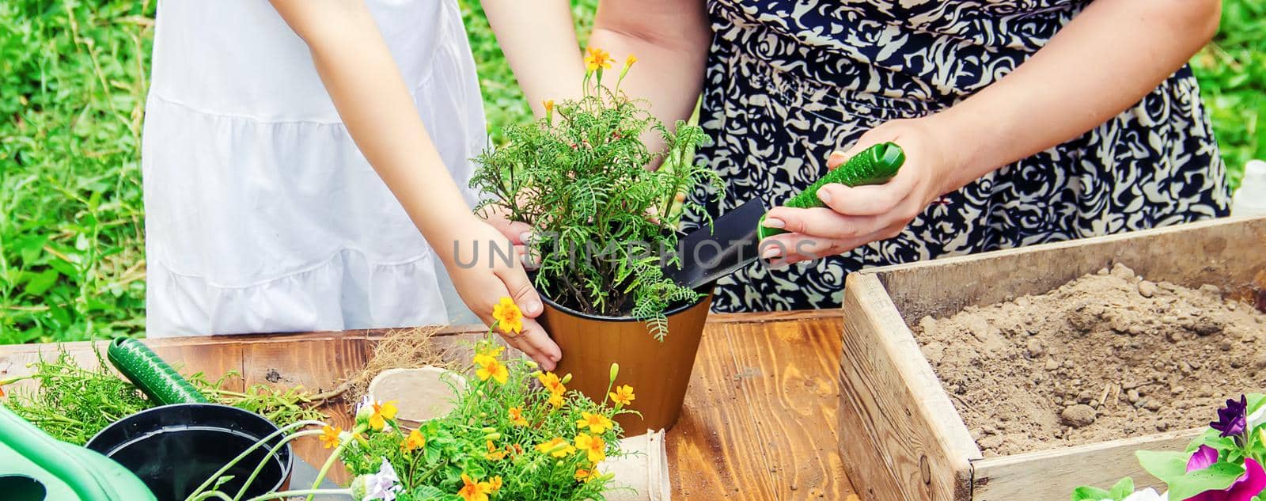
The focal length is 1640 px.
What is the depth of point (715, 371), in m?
1.428
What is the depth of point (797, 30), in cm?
150.3
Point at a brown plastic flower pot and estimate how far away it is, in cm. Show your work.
Pixel: (633, 358)
Edges: (541, 321), (689, 374)
Apparent span = √((689 - 541)² + (374 - 321)²) = 157 px
Physical span ≈ 12.2 cm
Distance from the camera = focal length · physical span / apparent span = 1640 · 12.2 / 157 = 127.4 cm
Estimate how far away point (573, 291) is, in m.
1.287
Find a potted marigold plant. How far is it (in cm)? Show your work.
Pixel: (608, 238)
Edges: (589, 52), (653, 428)
Apparent span = √((653 - 589)² + (428 - 52)²) = 381 px
Physical span ≈ 29.2 cm
Distance from the camera = focal length · physical span / apparent span = 1640 · 29.2 / 381 = 125.7 cm
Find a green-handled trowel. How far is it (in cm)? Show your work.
Pixel: (750, 219)
Edges: (666, 275), (899, 148)
Apparent span = √((899 - 666)² + (275 - 148)²) = 265 px
Physical span ≈ 20.8 cm
Distance from the camera = focal length · physical span / apparent span = 1640 · 20.8 / 265 = 128.7 cm
